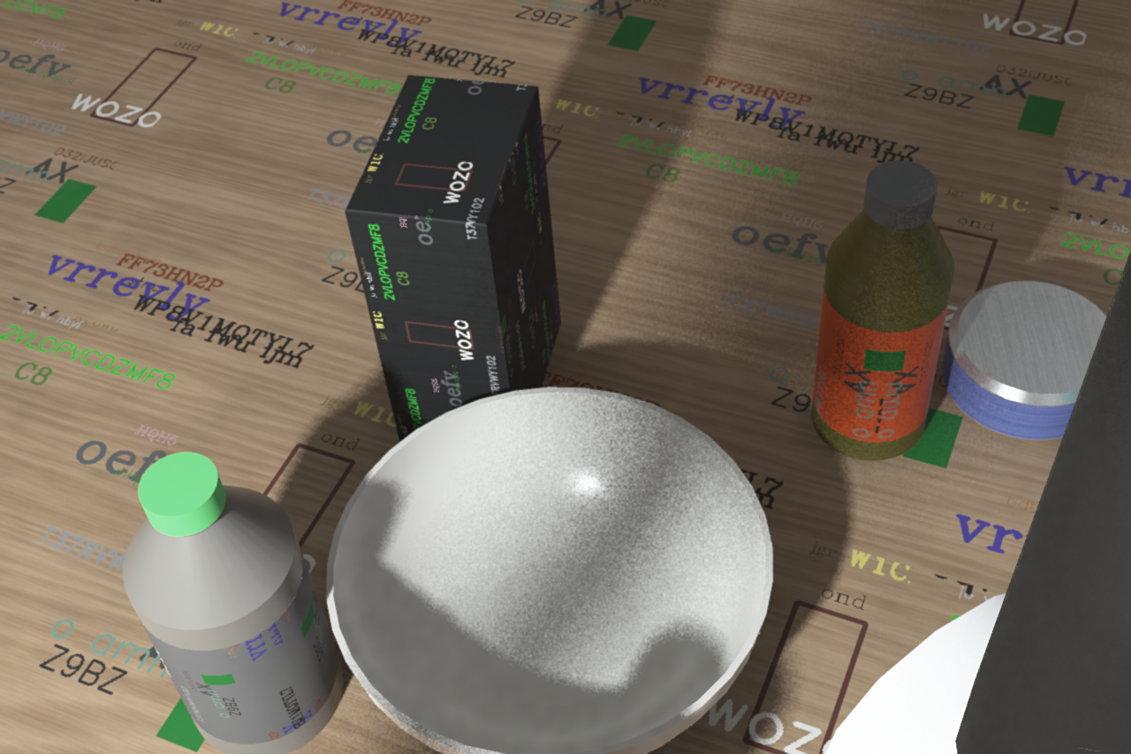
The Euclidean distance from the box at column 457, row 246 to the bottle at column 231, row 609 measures 18.3 centimetres.
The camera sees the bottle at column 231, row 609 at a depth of 56.5 centimetres.
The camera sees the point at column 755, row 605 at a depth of 62.7 centimetres.
